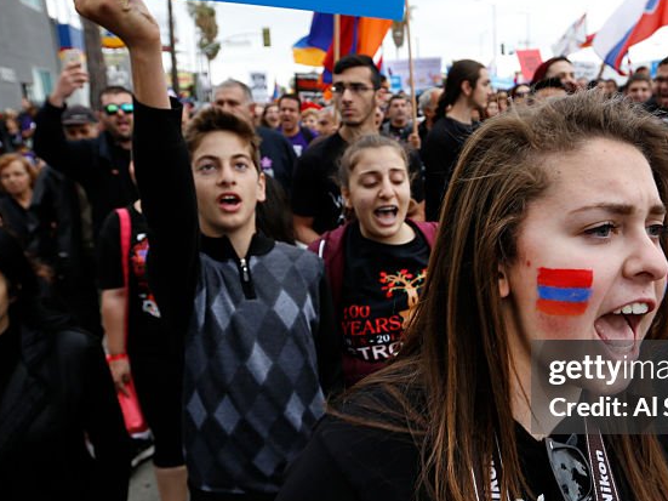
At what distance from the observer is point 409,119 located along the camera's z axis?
8.88 metres

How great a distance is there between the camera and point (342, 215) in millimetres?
3979

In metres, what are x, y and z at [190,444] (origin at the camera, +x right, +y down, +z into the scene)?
(-0.48, 0.67, 2.22)

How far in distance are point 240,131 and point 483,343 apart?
1567 millimetres

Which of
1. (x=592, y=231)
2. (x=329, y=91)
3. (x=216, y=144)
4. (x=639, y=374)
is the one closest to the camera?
(x=592, y=231)

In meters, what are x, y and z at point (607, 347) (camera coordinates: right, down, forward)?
(0.49, 0.17, 1.06)

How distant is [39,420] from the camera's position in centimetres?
204

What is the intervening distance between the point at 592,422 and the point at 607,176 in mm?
490

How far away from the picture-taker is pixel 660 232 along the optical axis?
1159 millimetres

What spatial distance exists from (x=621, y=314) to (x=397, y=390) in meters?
0.44

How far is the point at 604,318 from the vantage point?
1.06m

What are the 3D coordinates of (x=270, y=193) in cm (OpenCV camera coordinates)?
(-30, -28, 310)

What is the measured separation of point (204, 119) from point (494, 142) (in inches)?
58.1

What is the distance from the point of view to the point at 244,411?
212 centimetres

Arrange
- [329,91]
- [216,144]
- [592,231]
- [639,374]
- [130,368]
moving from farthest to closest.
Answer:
1. [329,91]
2. [130,368]
3. [216,144]
4. [639,374]
5. [592,231]

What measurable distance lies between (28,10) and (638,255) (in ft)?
110

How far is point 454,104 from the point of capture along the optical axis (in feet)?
15.6

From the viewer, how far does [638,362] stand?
1205mm

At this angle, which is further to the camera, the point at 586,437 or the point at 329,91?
the point at 329,91

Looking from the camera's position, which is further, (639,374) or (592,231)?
(639,374)

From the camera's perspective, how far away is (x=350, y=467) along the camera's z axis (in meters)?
1.05

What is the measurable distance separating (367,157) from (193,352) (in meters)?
1.19
